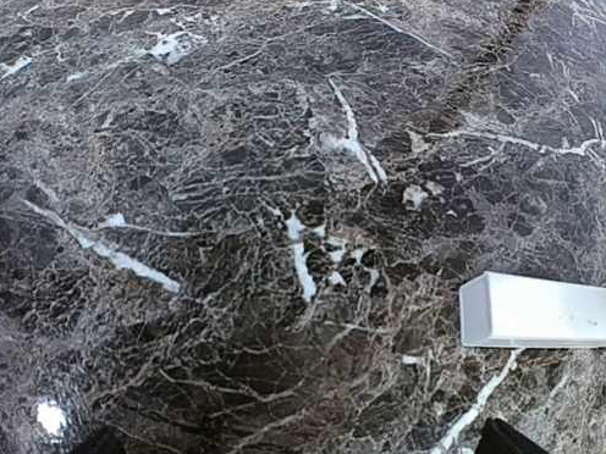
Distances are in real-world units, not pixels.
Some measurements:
Question: What's the spatial distance between point x=419, y=399 and point x=95, y=227?
Answer: Roughly 158 mm

Question: Is point x=419, y=399 less than 400 mm from the camera? Reply YES or NO.
Answer: YES

Question: Give me the depth of point x=159, y=110.
Answer: Roughly 197 mm

Question: depth of point x=186, y=343
Answer: Roughly 155 mm

Question: How far is point x=161, y=447 from point x=186, y=343?
Answer: Roughly 42 mm

Question: Please report the distance between the lens and point x=95, y=227.
Answer: Roughly 166 mm

